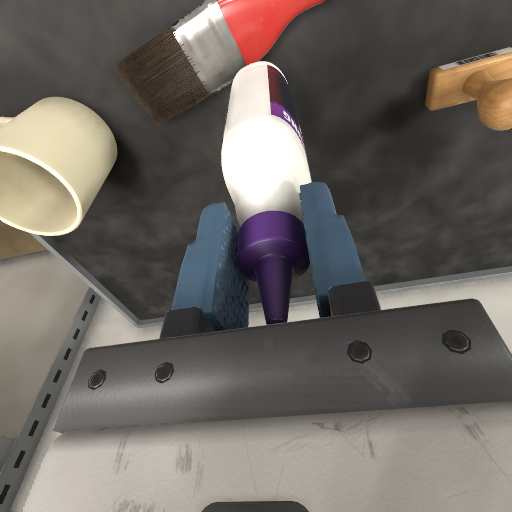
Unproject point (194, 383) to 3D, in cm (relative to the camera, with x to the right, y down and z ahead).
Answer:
(-1.3, 2.8, 6.4)

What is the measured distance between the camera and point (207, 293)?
9.0 cm

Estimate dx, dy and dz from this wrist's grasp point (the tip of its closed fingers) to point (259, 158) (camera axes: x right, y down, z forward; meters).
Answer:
(-0.005, -0.029, -0.006)

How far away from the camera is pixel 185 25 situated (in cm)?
20.8

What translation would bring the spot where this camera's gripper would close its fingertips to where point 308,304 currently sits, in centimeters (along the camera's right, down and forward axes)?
(7.8, 9.1, 34.8)

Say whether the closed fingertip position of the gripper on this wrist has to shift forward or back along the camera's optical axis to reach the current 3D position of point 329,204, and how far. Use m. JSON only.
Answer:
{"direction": "back", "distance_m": 0.029}

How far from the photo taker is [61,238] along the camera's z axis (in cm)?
38.4

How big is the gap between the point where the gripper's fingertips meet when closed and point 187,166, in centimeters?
20.8

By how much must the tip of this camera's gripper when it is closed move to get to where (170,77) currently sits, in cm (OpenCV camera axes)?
(-7.4, -12.8, 10.3)

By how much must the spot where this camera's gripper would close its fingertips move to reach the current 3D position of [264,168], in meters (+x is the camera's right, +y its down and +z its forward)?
(-0.003, -0.024, -0.007)

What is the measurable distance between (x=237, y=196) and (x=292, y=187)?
24 millimetres

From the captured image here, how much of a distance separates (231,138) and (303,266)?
0.215ft

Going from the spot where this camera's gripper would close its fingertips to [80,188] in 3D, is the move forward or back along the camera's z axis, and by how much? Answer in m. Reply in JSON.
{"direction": "forward", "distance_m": 0.093}

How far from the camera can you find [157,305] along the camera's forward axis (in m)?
0.50

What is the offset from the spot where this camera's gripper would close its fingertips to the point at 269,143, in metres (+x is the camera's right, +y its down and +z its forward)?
(-0.001, -0.035, -0.005)

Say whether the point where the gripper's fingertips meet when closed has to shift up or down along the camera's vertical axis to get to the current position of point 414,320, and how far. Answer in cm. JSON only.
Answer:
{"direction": "down", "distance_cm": 2.6}

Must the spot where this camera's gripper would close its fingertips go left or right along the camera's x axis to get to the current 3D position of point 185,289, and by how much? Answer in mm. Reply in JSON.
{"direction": "left", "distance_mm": 29}

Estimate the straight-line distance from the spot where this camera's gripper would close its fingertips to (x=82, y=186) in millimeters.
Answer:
174

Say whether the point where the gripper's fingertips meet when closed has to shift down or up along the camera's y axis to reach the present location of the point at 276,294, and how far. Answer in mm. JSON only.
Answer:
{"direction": "down", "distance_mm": 26}

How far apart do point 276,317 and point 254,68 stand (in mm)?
159
